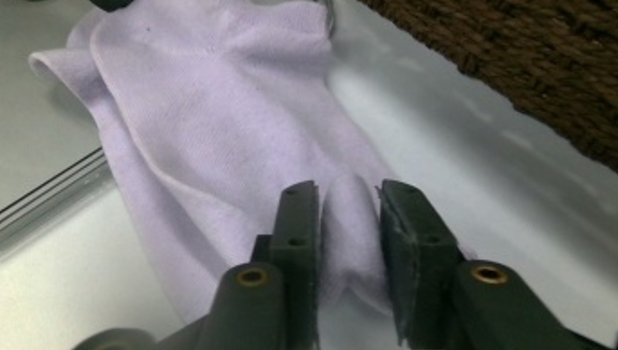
From the camera, how far is the point at (251, 168)?
a: 1.3 inches b: 4.6 inches c: 3.0 inches d: 2.0 inches
Answer: b
Report the depth value at the point at (179, 62).
a: 2.9 inches b: 5.8 inches
Answer: b
how far is it the point at (110, 119) to the point at (127, 257)
a: 1.3 inches b: 1.9 inches
Answer: b
How far does the point at (155, 2) sit from the point at (458, 138)?
a: 5.1 inches b: 9.9 inches
Answer: a
what depth is the point at (110, 119) at
a: 5.6 inches b: 9.0 inches c: 14.4 inches
Answer: a
